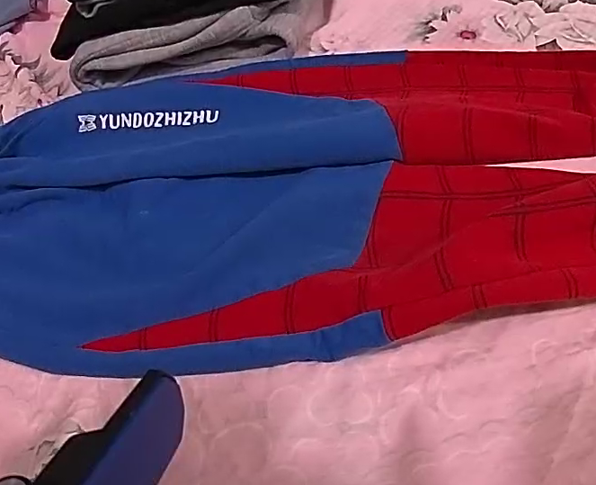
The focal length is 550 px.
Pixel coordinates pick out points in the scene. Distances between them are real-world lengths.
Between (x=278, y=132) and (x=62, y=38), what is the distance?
0.912 feet

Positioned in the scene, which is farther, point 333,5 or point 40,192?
point 333,5

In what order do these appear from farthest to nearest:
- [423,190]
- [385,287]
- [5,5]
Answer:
[5,5] > [423,190] > [385,287]

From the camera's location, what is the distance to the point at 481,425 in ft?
0.810

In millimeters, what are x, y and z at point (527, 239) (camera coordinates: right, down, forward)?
(125, -1, 285)

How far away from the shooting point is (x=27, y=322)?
353 mm

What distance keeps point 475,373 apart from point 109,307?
23.0 centimetres

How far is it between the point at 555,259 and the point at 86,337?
0.289m

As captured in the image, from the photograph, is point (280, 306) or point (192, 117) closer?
point (280, 306)

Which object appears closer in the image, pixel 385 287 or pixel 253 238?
pixel 385 287

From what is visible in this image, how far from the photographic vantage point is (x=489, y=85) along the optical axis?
0.416 m

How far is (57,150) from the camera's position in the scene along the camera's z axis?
1.544ft

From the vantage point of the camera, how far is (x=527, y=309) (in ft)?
0.938

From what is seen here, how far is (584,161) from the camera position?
35.0 centimetres

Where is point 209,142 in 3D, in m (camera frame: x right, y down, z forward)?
(-0.068, -0.073, 0.408)

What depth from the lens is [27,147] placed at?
480 mm

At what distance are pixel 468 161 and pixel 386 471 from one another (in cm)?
21.8

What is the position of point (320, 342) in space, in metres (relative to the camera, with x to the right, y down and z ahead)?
(0.011, 0.054, 0.297)

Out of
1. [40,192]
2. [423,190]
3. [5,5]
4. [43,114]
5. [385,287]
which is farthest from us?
[5,5]

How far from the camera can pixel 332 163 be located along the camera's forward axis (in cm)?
38.1

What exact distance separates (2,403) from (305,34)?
1.345 feet

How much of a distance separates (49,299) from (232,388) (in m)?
0.160

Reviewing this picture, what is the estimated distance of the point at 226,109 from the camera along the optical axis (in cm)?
46.4
